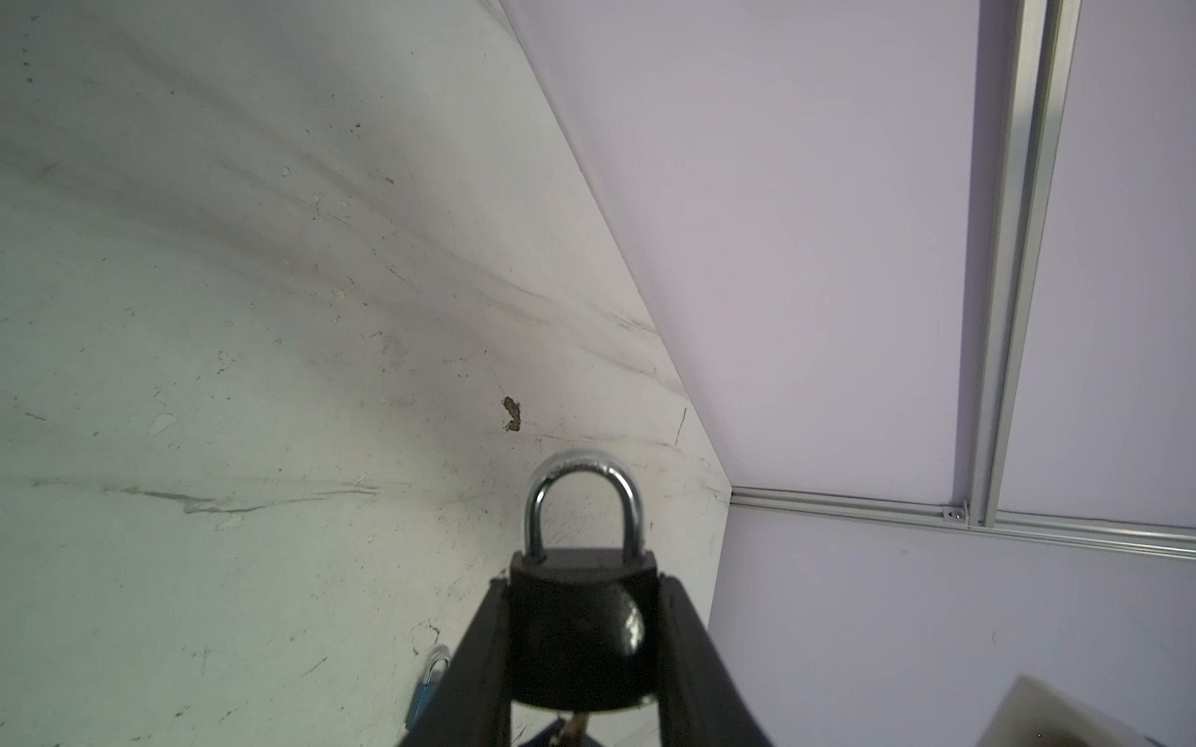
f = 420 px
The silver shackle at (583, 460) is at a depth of 0.088 m.
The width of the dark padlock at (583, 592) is 0.031 m.
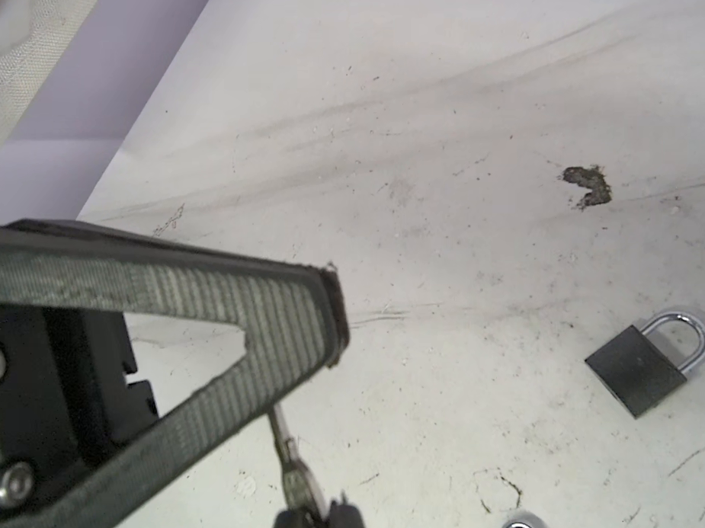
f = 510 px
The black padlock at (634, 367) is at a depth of 0.243 m.
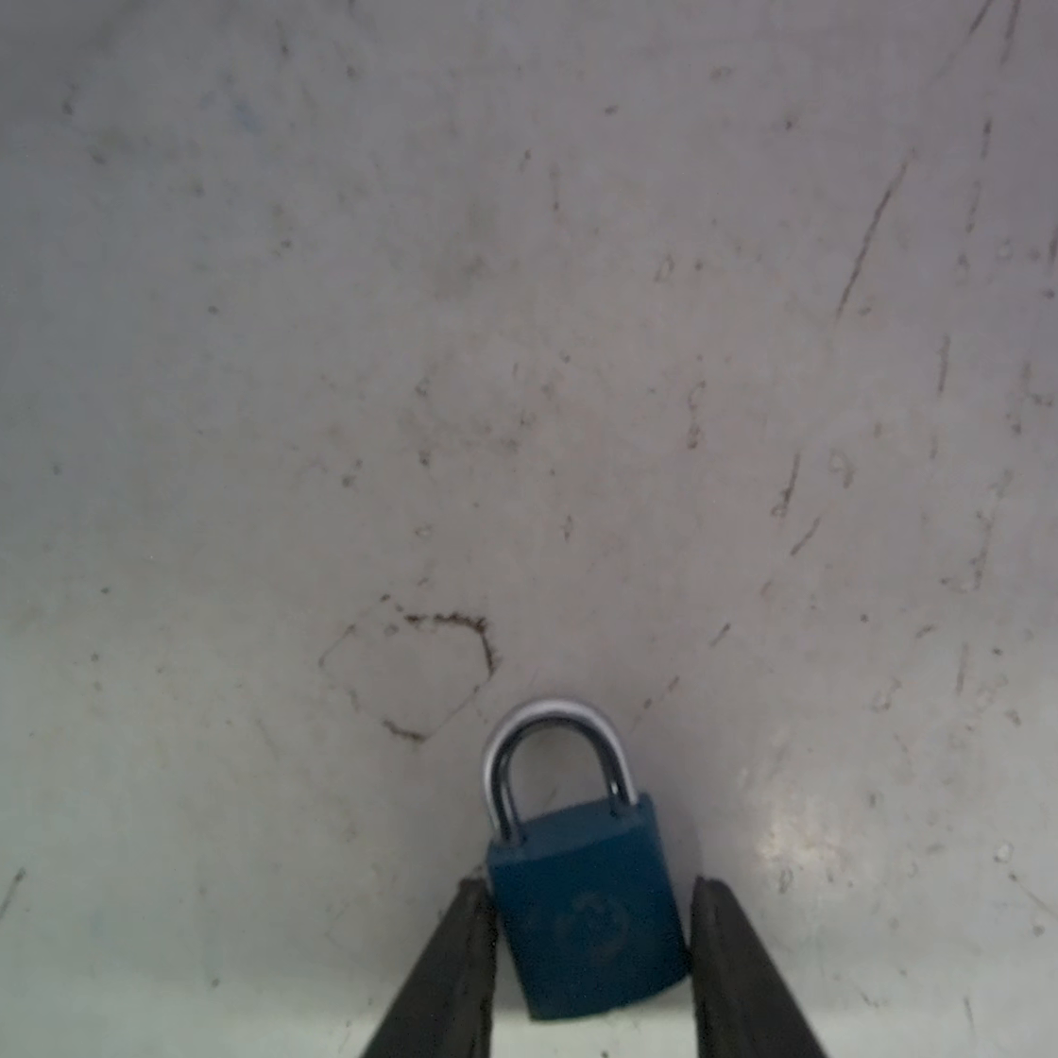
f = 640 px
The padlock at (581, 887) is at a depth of 0.088 m.
